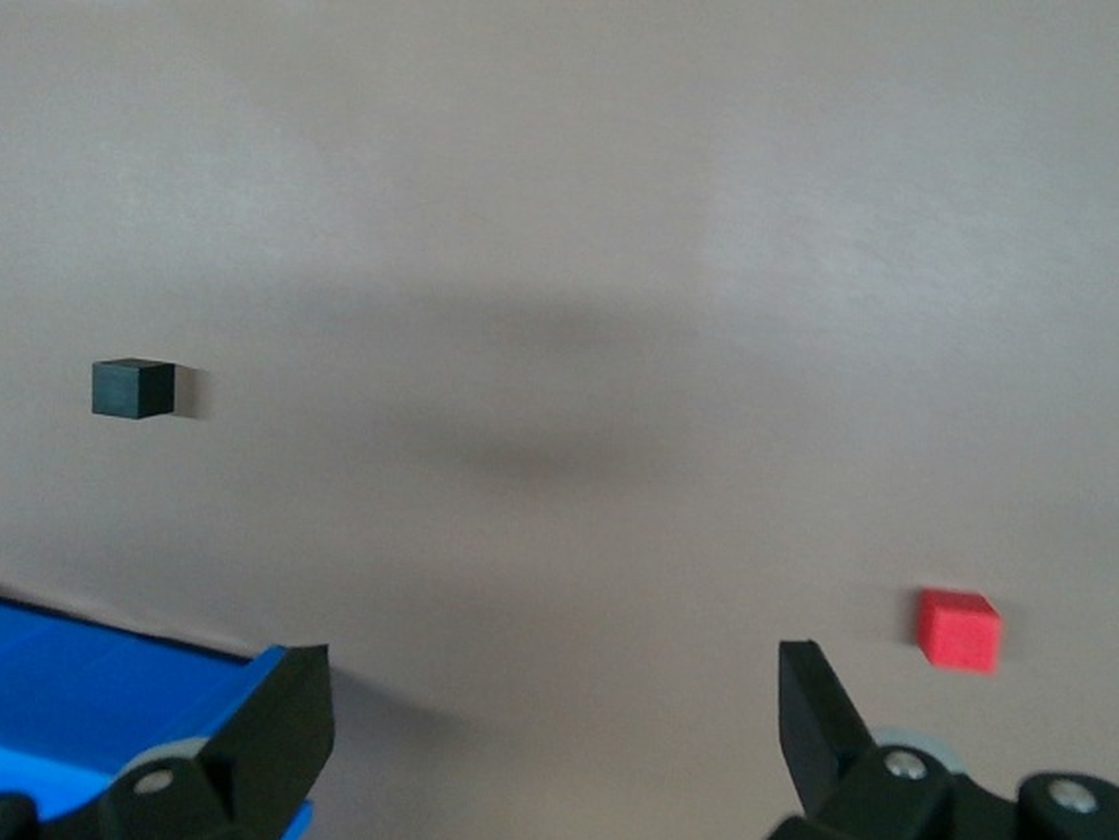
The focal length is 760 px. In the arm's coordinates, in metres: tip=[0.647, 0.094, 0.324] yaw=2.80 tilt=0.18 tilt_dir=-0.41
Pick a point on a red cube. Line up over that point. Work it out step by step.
Red cube: pixel (960, 627)
Spot straight below the gripper: (676, 421)
Gap right in the image ~ 0.165 m
Gap up in the image ~ -0.113 m
Image right, in the arm's axes = (cos(yaw), sin(yaw)) = (cos(2.80), sin(2.80)) = (-0.942, 0.335)
Image up, in the arm's axes = (-sin(yaw), cos(yaw)) = (-0.335, -0.942)
Move = gap right * image right + gap up * image up = 0.165 * (-0.942, 0.335) + (-0.113) * (-0.335, -0.942) = (-0.118, 0.162) m
Target = tip + move = (0.647, 0.094) + (-0.118, 0.162) = (0.529, 0.256) m
Distance to move = sqrt((-0.118)**2 + 0.162**2) = 0.200 m
Lined up before moving (within 0.02 m)? 0.200 >= 0.02, so no
